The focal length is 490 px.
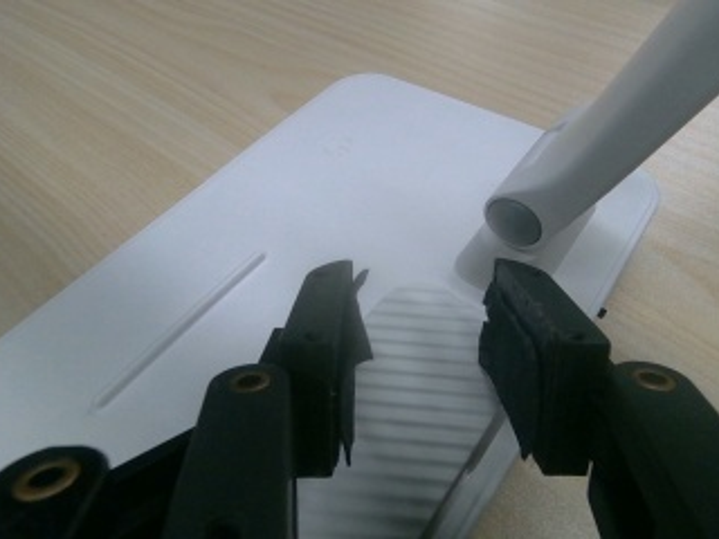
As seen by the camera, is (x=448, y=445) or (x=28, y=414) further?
(x=28, y=414)

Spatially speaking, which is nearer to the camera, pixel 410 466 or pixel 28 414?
pixel 410 466

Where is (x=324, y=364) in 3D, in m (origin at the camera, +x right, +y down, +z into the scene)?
(-0.005, 0.014, 0.070)

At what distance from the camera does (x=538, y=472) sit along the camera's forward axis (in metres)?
0.111

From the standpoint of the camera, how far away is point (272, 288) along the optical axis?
0.124 m

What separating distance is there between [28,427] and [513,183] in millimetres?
114

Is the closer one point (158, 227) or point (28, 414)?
point (28, 414)

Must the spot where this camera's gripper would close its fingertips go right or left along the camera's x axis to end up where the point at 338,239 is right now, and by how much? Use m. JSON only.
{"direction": "left", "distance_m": 0.019}

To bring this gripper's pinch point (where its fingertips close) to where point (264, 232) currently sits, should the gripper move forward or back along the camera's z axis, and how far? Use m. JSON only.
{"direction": "forward", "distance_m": 0.030}

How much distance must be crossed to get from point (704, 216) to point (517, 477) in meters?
0.110

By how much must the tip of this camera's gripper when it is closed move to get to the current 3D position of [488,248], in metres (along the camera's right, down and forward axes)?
(0.017, -0.011, 0.001)

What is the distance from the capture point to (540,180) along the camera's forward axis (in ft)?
0.323

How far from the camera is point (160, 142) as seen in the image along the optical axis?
7.72 inches

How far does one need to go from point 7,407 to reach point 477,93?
0.623 feet

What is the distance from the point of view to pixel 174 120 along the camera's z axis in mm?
204

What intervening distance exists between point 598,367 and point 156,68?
231 millimetres

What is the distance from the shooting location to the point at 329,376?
0.070 metres

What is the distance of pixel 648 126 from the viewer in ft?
0.262

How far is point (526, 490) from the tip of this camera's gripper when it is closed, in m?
0.052

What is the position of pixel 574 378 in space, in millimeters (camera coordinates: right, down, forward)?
(31, 16, 69)

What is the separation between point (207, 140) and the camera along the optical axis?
0.195 meters

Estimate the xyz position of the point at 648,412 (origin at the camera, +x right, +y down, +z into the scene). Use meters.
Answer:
(0.036, 0.018, 0.059)

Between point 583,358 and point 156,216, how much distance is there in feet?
0.490

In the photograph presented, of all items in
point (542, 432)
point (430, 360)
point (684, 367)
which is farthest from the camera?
point (684, 367)

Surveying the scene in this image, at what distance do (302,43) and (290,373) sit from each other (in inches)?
8.01

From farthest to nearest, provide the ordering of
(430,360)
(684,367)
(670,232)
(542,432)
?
(670,232)
(684,367)
(430,360)
(542,432)

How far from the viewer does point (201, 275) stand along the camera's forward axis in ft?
0.442
